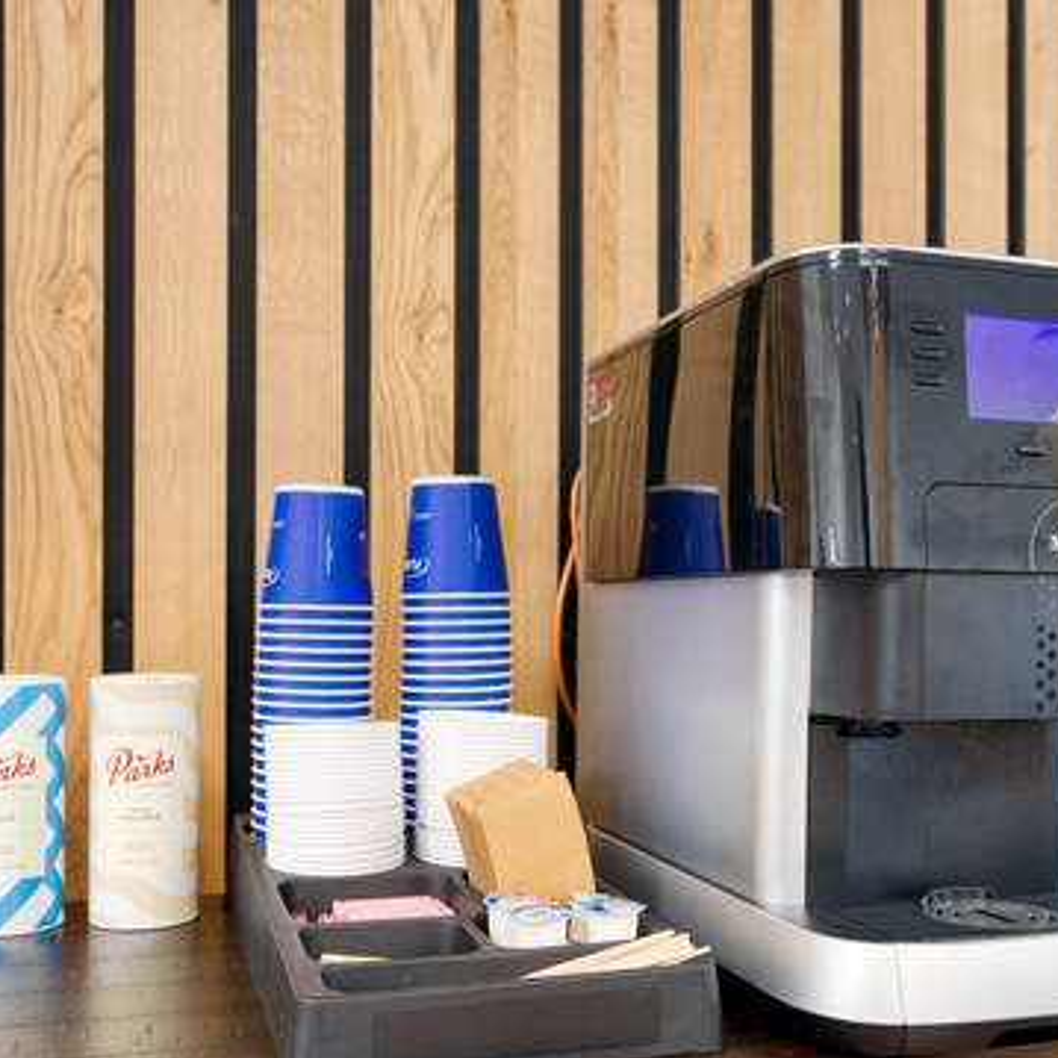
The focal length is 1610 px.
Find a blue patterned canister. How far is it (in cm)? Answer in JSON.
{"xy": [7, 806], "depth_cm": 107.5}
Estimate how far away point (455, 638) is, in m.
1.176
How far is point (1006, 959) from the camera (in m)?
0.855
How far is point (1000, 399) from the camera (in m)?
0.891
